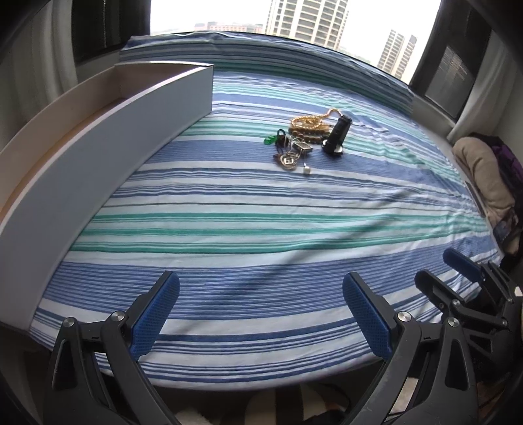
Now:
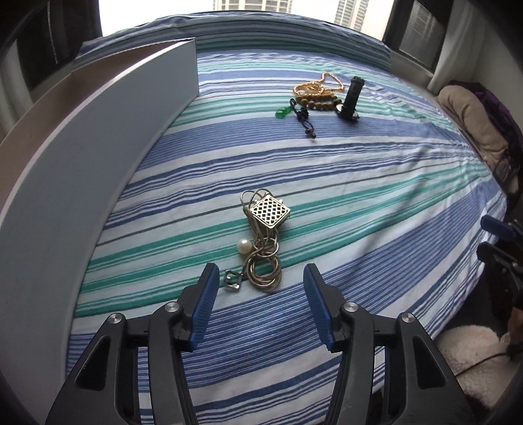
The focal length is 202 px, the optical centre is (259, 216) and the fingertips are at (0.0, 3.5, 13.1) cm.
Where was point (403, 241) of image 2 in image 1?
[337, 265]
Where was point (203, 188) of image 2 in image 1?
[185, 186]
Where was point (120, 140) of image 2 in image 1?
[136, 139]
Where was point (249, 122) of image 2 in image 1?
[240, 144]
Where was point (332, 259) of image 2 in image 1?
[257, 259]
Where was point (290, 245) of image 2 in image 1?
[230, 239]
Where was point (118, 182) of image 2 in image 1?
[128, 169]
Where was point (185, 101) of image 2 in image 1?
[196, 116]
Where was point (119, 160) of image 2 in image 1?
[133, 152]
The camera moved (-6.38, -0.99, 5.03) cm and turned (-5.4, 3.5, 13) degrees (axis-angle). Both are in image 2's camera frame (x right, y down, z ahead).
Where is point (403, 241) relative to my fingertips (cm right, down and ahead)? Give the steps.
Same point in image 1: (337, 265)
Lens distortion: too large to triangulate
Estimated depth ≈ 16.4 cm
Right of the camera ≈ 14.4 cm
Down from the camera ≈ 2.6 cm
From the fingertips = (right, down, depth) - fingertips = (14.4, 2.6, 16.4) - (0.0, 3.5, 13.1) = (14.4, -0.9, 3.3) cm
Is that point where the fingertips would close? no
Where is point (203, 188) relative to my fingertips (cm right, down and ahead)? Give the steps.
Same point in image 1: (185, 186)
Lens distortion: too large to triangulate
Estimated depth ≈ 17.6 cm
Right of the camera = (x - centre x) · depth / focal length = (203 - 259) · 17.6 / 202 = -4.9 cm
Down from the camera = (y - centre y) · depth / focal length = (188 - 216) · 17.6 / 202 = -2.4 cm
From the fingertips = (right, down, depth) - fingertips = (-4.9, -2.4, 17.6) - (0.0, 3.5, 13.1) = (-4.9, -5.9, 4.5) cm
Is that point where the fingertips would close? no
